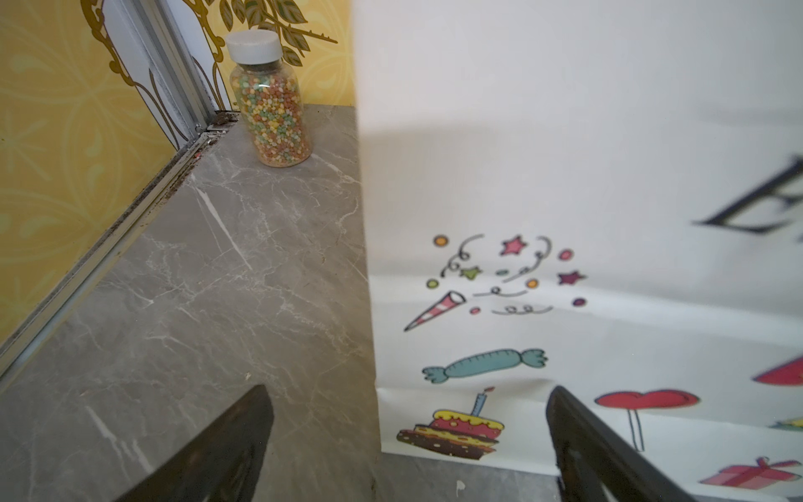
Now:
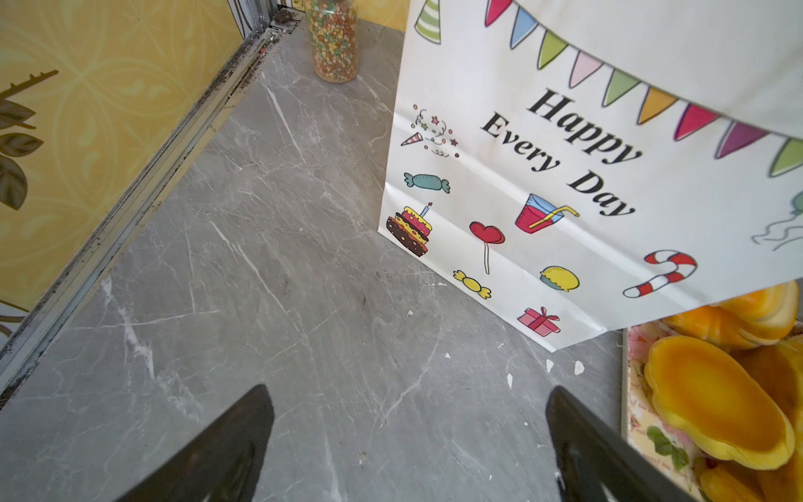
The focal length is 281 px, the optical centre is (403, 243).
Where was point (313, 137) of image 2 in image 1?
[260, 233]
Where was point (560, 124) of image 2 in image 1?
out of view
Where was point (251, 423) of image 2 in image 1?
on the gripper
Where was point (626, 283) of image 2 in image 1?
out of view
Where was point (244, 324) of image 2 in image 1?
out of view
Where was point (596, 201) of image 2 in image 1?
out of view
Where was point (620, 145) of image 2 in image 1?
out of view
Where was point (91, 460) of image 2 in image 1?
out of view
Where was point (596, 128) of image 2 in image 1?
out of view
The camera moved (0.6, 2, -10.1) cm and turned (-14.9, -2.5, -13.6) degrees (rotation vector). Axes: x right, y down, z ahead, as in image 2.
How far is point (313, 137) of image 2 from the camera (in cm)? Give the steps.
Match in image 1: (260, 233)
Lens distortion: small
Without the rotation = (260, 233) rotated by (14.9, 2.5, 13.6) degrees = (282, 125)
Shift in x = 282 - 313 = -31 px
Pixels from centre = 282 - 403 = -121 px
Depth = (focal length × move right - pixels from centre × move ahead) / shift = (281 × 0.6 - (-121) × (-10.1)) / (-31) = (168.6 - 1222.1) / (-31) = -1053.5 / (-31) = 34.0 cm
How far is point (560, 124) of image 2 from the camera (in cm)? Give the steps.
Match in image 1: out of view, so can't triangulate
Depth ≈ 13.4 cm
